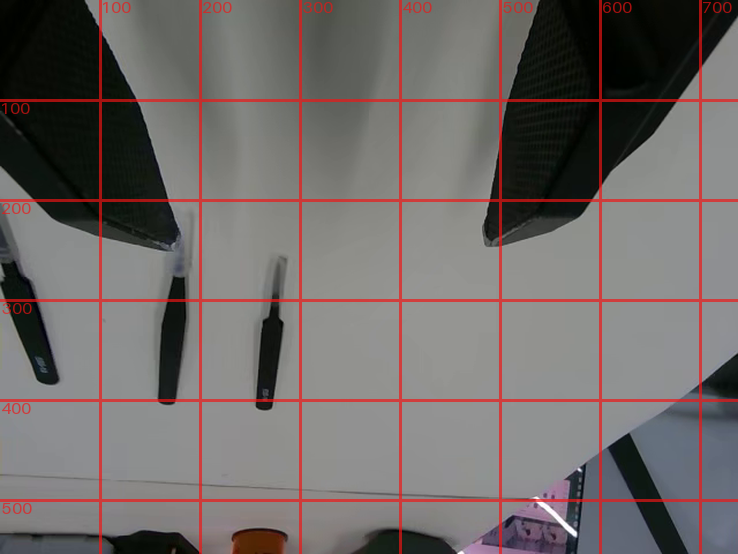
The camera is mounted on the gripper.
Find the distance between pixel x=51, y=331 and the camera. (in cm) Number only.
18.4
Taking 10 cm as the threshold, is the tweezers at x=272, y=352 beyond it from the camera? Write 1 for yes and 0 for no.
1
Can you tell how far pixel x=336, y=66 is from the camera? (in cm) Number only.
11.8
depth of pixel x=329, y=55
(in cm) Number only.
11.6
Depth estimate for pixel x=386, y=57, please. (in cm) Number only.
11.6
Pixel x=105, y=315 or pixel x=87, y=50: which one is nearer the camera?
pixel x=87, y=50
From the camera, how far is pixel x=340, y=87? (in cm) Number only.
12.1
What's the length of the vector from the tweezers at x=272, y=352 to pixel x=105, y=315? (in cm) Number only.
6.8
